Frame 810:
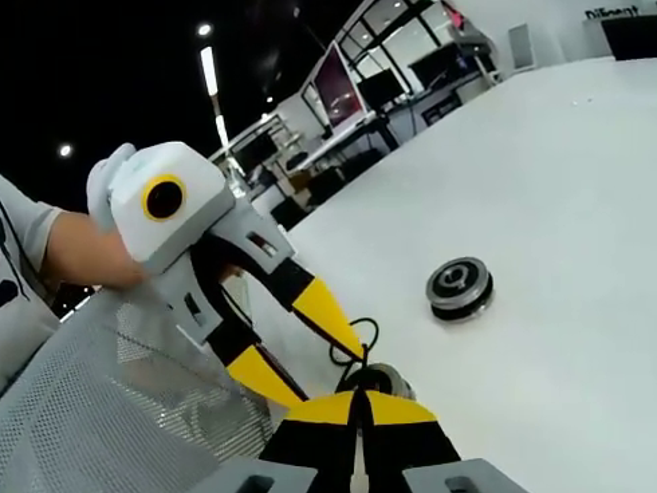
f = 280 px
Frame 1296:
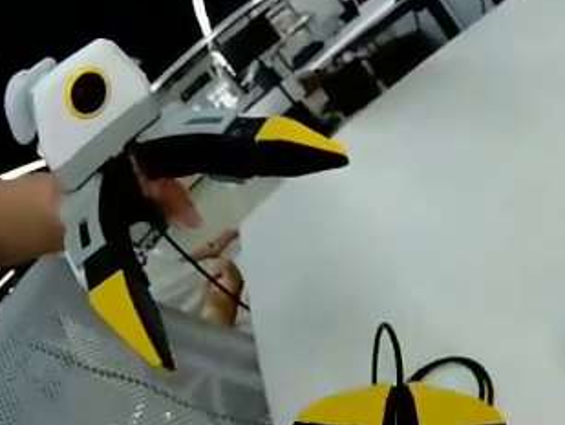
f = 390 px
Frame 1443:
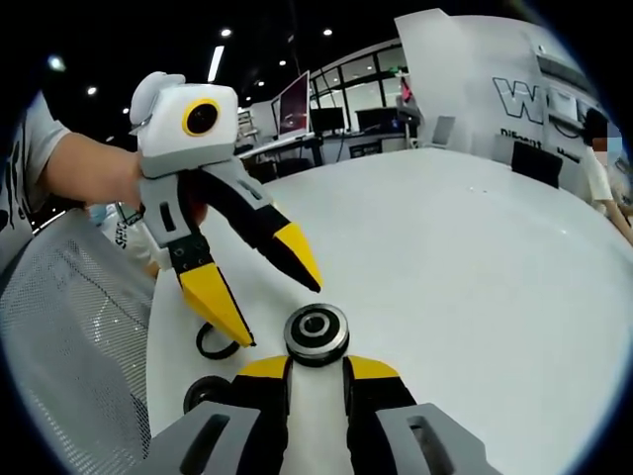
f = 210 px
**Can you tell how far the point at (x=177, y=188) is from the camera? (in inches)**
4.4 inches

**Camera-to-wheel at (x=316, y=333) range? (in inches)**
4.7 inches

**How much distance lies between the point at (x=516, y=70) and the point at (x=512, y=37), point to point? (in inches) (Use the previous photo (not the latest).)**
4.9 inches

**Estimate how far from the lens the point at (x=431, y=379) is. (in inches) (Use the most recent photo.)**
3.8 inches

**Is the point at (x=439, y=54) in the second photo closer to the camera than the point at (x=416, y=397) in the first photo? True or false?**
False

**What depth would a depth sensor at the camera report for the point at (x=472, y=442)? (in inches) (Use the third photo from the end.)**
3.6 inches

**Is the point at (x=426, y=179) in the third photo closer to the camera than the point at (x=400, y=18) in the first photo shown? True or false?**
True

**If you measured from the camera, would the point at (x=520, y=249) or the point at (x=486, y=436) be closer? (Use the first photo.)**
The point at (x=486, y=436)

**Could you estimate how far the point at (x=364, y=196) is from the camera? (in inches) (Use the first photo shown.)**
19.8 inches

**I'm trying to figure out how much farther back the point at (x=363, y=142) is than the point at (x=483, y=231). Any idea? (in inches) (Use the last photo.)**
66.1 inches

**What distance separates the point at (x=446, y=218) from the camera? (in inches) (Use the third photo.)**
9.9 inches

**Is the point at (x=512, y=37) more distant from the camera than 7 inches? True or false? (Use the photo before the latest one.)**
True

